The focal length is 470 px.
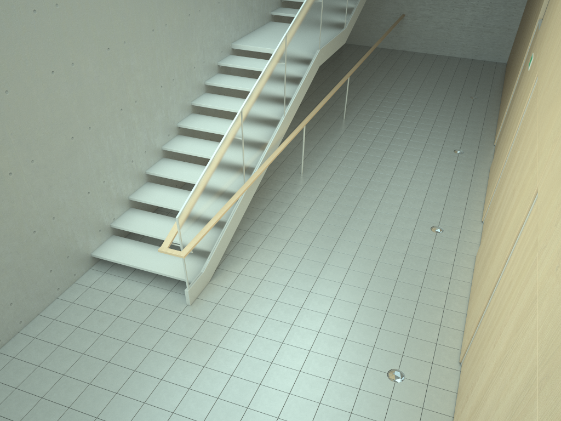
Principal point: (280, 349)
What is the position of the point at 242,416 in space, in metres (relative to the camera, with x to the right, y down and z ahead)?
(-0.36, 0.65, 4.51)

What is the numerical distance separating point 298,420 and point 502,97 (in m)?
10.2

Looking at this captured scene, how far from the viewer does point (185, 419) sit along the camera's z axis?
4.47m

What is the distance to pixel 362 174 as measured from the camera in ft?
26.5

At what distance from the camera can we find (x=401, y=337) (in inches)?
209

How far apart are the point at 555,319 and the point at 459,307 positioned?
361cm

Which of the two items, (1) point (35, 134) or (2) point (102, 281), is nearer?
(1) point (35, 134)

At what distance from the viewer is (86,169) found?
218 inches

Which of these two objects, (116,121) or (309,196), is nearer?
(116,121)

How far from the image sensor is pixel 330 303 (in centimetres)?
569

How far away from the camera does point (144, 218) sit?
6329 mm

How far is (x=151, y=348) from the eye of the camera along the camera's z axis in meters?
5.11

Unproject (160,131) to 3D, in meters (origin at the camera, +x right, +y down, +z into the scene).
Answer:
(-1.73, -3.14, 6.69)

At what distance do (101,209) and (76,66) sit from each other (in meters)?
1.58

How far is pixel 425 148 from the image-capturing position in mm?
8878

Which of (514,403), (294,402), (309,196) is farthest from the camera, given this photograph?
(309,196)

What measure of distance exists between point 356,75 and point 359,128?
3421 millimetres

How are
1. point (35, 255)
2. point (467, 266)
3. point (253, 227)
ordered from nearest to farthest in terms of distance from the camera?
1. point (35, 255)
2. point (467, 266)
3. point (253, 227)

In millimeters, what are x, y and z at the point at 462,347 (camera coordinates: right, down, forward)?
(1997, -23, 5103)

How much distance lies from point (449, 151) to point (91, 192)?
6572 mm

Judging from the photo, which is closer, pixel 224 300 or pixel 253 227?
pixel 224 300

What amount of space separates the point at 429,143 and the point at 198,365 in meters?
6.95

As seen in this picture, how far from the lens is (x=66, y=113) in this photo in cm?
504
